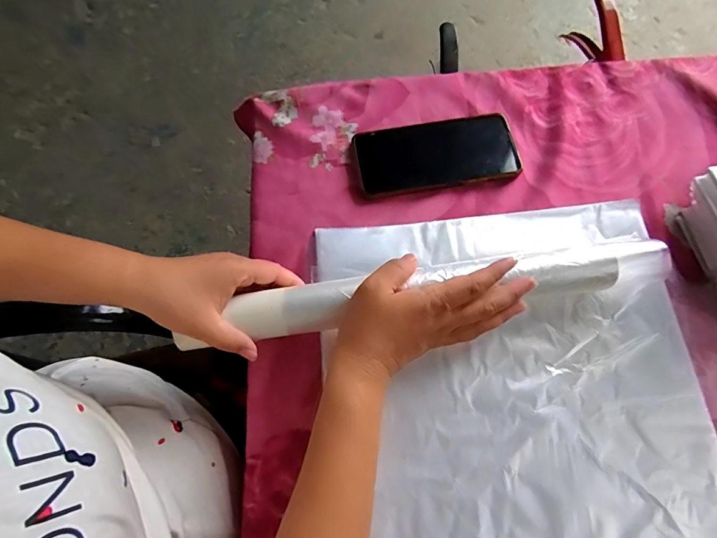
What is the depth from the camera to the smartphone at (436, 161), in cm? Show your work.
Edges: (353, 168), (514, 145)
Real span across the view: about 16.8 cm
Span in the image = sqrt((514 - 353)^2 + (168 - 145)^2) = 163 px
Focal length: about 400 px
Distance from the camera = focal length * real span / span in the image = 400 * 16.8 / 163 = 41.2 cm
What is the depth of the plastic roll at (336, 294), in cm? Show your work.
Edges: (172, 335), (627, 266)
Real span across the view: about 38.5 cm
Span in the image = sqrt((627 - 172)^2 + (335 - 266)^2) = 460 px
Distance from the camera = focal length * real span / span in the image = 400 * 38.5 / 460 = 33.5 cm
